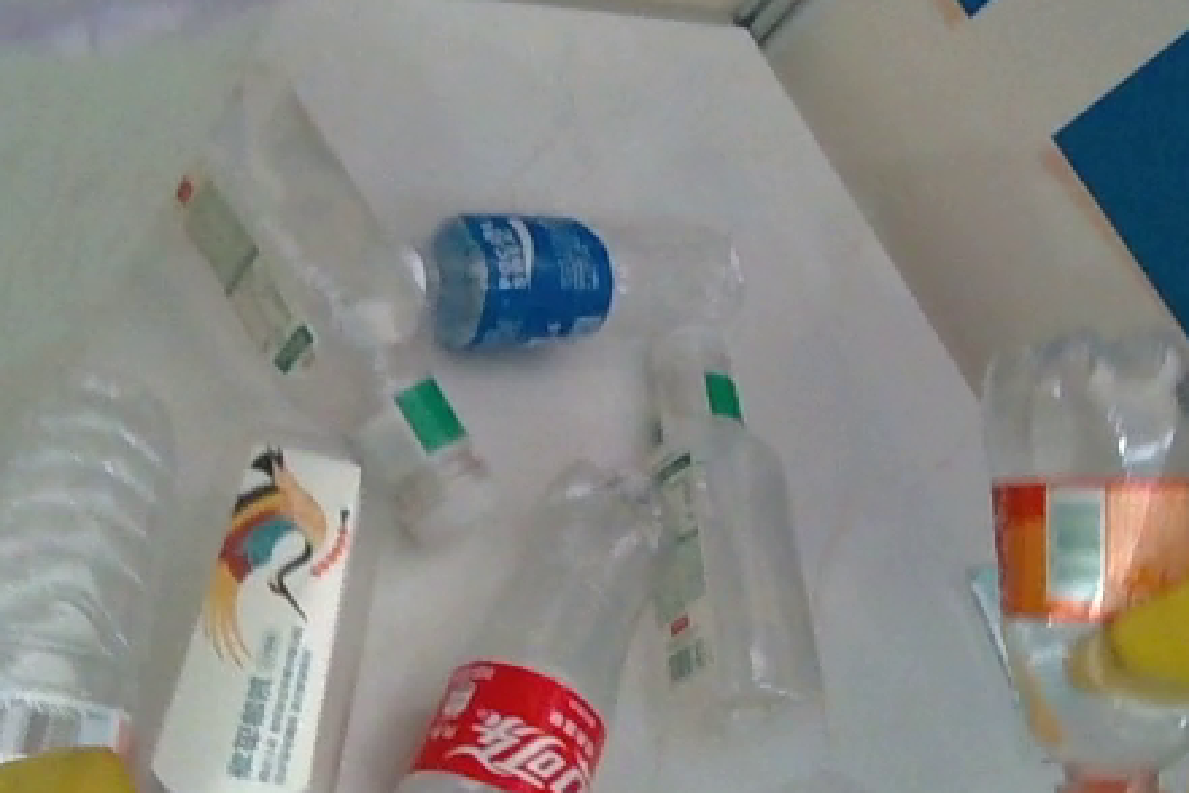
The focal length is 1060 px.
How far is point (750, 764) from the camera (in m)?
0.489
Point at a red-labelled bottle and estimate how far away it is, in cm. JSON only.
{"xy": [500, 786], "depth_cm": 34.7}
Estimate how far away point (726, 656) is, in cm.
44.4
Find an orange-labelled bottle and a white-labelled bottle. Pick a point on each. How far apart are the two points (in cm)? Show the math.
Orange-labelled bottle: at (1093, 548), depth ≈ 30.9 cm
White-labelled bottle: at (268, 640), depth ≈ 32.5 cm
Difference in the image plane ≈ 24.9 cm
Depth difference = 32.5 − 30.9 = 1.6 cm
Distance = √(difference in the image plane² + depth difference²) = √(24.9² + 1.6²) = 25.0 cm
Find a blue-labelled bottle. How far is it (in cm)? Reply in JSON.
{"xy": [527, 281], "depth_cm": 47.6}
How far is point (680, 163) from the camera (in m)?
0.702
